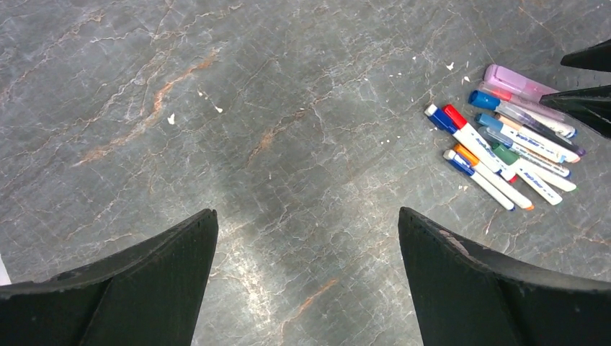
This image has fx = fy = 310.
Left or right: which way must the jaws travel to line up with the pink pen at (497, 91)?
Right, as far as I can tell.
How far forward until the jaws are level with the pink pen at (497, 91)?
Around 22.2cm to go.
